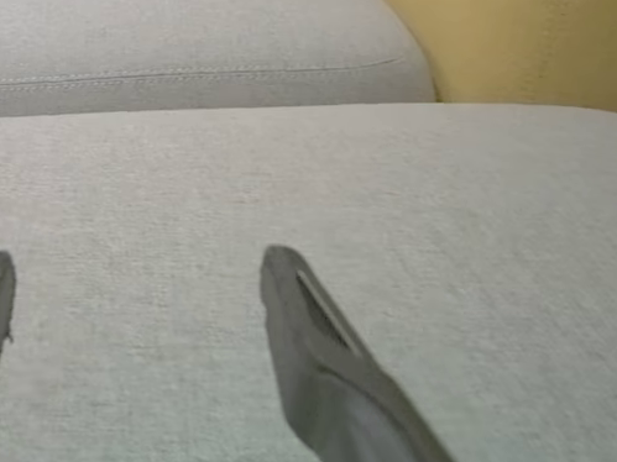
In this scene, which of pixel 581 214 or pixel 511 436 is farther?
pixel 581 214

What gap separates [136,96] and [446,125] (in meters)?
0.247

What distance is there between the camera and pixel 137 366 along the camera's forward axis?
7.82 inches

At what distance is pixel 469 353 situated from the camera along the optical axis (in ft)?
0.763

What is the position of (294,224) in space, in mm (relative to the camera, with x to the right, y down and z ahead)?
(-6, -3, 275)

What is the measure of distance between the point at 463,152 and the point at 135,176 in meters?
0.174

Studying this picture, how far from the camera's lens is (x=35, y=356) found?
0.633 feet

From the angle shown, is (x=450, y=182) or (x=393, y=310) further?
(x=450, y=182)

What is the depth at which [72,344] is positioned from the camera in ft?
0.658

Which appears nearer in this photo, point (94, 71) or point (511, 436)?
point (511, 436)

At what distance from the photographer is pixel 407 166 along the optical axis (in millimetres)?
335

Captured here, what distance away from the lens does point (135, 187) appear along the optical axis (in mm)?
282

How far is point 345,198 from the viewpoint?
0.978 ft

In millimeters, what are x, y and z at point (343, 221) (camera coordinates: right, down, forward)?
(14, -4, 282)

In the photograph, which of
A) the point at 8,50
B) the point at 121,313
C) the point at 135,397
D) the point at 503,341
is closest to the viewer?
the point at 135,397

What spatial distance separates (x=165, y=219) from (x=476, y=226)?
135mm

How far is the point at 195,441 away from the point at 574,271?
0.568ft

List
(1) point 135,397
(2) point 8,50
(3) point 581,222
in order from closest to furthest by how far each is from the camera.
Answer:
(1) point 135,397
(3) point 581,222
(2) point 8,50

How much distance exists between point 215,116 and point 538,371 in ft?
0.755

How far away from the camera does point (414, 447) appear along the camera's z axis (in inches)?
2.87

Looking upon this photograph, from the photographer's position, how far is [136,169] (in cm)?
29.8

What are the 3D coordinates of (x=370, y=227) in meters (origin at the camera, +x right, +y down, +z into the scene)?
(0.025, -0.001, 0.282)

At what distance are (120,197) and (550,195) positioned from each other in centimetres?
20.2
